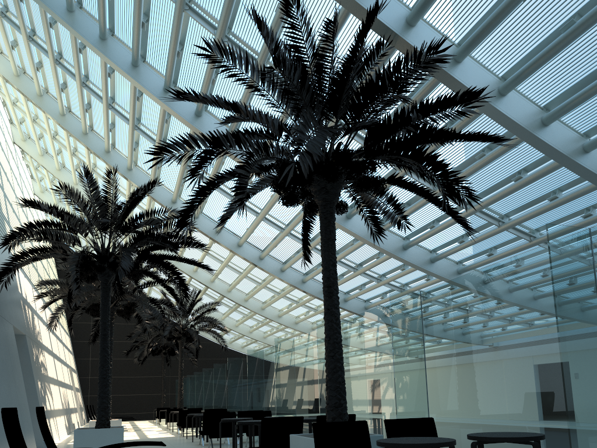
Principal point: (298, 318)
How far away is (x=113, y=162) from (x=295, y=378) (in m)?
11.3

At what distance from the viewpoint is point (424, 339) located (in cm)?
724

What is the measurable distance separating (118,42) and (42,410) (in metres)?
9.42

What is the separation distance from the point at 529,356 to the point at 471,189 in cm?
367

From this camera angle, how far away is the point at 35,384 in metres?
14.6

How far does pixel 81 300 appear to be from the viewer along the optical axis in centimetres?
1546

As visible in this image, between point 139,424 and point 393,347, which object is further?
point 139,424

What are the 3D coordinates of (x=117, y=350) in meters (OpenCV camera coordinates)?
(-12.50, 2.22, 35.09)

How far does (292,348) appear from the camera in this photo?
12602 mm

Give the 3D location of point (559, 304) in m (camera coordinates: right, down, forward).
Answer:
(2.30, -0.13, 4.47)

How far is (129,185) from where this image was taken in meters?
19.7

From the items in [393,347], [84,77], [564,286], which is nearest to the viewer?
[564,286]

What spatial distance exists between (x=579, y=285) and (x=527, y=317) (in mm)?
893

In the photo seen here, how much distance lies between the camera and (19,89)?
17632mm

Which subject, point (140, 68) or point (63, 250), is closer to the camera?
point (63, 250)

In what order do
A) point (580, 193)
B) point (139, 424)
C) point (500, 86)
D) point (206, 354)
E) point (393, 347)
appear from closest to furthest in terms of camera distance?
point (393, 347) → point (500, 86) → point (580, 193) → point (139, 424) → point (206, 354)

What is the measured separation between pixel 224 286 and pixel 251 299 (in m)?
1.48

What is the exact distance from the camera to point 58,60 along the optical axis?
15275 millimetres

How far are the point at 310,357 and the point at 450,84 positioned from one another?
6.12 meters

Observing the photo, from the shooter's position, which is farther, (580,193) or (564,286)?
(580,193)

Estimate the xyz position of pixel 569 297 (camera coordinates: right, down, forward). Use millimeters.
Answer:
(2410, -190, 4514)

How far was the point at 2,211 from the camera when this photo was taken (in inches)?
594

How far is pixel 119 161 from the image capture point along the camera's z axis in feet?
60.3
